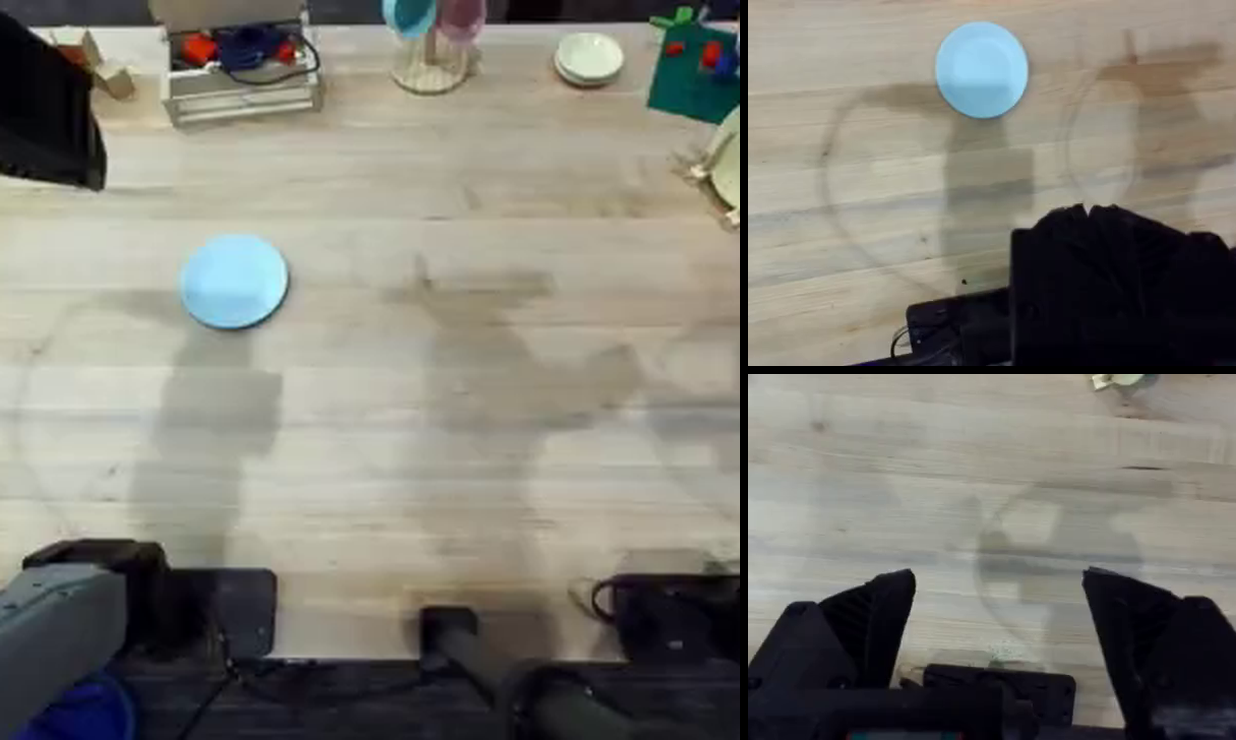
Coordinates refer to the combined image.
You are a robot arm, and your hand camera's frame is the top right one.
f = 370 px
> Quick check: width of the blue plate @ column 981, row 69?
11.6 cm
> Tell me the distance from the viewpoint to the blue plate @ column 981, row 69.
46.4 cm
